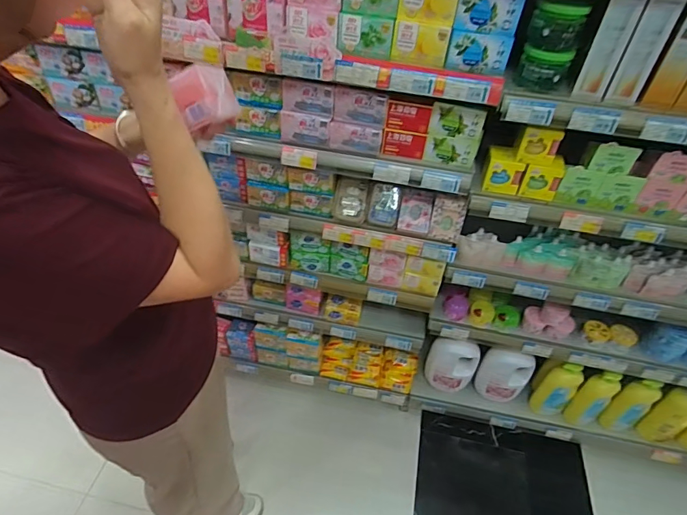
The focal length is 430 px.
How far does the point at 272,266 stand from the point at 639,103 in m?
0.889

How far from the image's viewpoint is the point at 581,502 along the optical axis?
4.451ft

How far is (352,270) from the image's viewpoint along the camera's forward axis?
115.6cm

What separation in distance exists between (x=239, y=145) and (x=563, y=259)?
79.6 centimetres

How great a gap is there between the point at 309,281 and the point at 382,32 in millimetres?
659

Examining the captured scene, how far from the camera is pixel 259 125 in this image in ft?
3.018

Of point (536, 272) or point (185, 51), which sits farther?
point (536, 272)

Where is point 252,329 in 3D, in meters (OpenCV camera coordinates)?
(-0.296, 0.232, 1.383)

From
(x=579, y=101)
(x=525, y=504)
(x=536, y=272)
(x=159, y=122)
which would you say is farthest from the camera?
(x=525, y=504)

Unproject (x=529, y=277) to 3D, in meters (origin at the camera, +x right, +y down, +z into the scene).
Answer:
(0.460, 0.049, 1.056)

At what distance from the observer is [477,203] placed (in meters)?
0.925

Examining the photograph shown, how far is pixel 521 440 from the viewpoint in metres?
1.552

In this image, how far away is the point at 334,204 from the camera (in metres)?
1.033

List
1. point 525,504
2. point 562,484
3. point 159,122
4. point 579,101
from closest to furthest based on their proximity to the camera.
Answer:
point 159,122, point 579,101, point 525,504, point 562,484

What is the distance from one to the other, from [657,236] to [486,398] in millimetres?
739

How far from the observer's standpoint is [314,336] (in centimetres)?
134.7

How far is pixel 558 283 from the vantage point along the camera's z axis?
41.19 inches

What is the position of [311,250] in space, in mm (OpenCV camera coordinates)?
(-84, -20, 1144)

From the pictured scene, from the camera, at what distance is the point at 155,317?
586 millimetres

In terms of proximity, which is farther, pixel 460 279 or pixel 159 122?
pixel 460 279

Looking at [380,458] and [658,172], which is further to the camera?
[380,458]

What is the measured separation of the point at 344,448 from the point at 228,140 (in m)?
1.097

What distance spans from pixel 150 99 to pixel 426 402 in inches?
50.47
